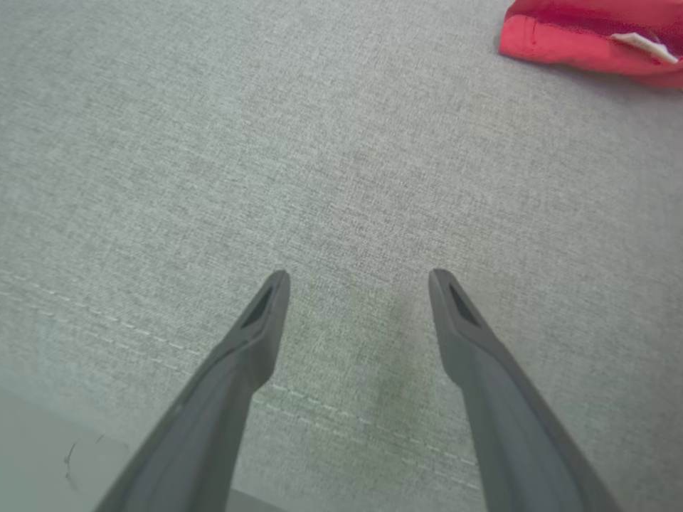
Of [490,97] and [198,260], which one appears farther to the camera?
[490,97]

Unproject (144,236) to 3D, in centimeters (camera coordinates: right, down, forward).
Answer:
(-7.3, -0.7, 13.0)

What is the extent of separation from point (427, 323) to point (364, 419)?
0.134 feet

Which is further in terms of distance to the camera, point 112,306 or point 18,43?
point 18,43

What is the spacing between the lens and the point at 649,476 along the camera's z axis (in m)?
0.110

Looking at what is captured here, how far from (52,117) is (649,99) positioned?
0.308 m

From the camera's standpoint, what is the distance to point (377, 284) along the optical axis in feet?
0.425

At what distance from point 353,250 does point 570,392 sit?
0.097 m

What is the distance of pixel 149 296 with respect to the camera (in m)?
0.123

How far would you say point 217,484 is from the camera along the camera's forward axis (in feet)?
0.202

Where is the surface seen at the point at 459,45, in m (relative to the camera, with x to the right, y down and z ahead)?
(0.065, -0.116, 0.188)

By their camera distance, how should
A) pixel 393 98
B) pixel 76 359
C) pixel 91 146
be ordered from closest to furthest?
pixel 76 359
pixel 91 146
pixel 393 98

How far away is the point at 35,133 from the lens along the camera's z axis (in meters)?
0.140

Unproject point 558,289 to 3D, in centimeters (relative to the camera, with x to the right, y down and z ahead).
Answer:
(8.8, 1.4, 13.3)

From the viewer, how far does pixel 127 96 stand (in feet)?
0.493

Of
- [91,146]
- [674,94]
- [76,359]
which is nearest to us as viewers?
[76,359]

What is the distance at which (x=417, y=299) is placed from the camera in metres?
0.129

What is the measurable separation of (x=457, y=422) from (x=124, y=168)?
0.158 metres

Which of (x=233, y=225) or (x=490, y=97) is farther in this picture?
(x=490, y=97)

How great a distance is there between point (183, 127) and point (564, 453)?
164 millimetres

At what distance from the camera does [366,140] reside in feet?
0.499

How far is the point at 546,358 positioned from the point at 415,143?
10.4 cm

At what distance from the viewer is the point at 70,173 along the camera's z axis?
0.135 metres
